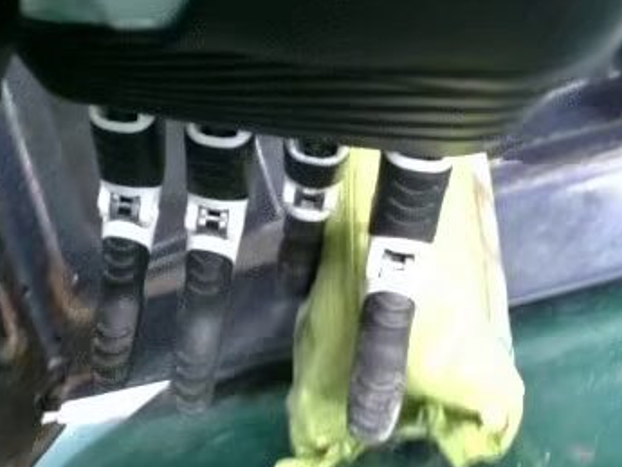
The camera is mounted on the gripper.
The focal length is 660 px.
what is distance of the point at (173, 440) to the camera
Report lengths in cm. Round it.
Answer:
21 cm
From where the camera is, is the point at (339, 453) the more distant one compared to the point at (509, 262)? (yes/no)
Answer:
no
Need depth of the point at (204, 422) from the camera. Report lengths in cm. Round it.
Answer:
22 cm
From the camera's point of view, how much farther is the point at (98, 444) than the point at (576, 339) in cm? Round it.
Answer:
3 cm
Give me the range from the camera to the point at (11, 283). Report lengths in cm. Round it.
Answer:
24 cm
